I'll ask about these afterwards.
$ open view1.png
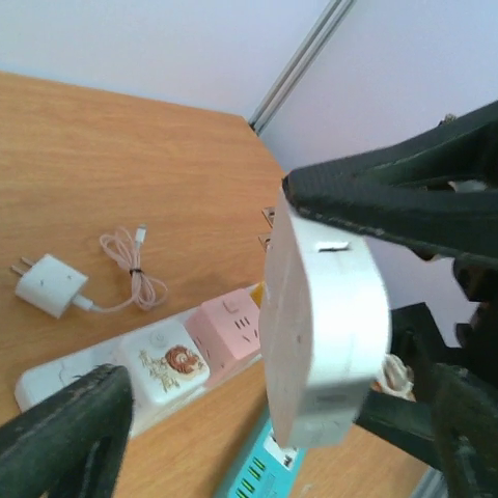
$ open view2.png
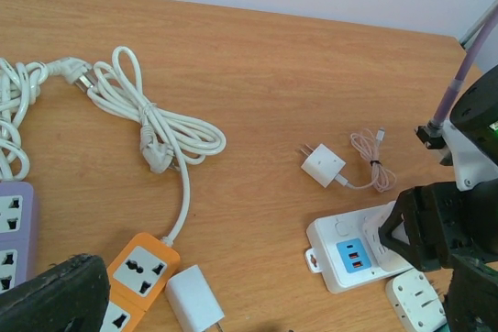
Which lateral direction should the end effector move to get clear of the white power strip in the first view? Right.
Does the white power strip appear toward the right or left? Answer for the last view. Right.
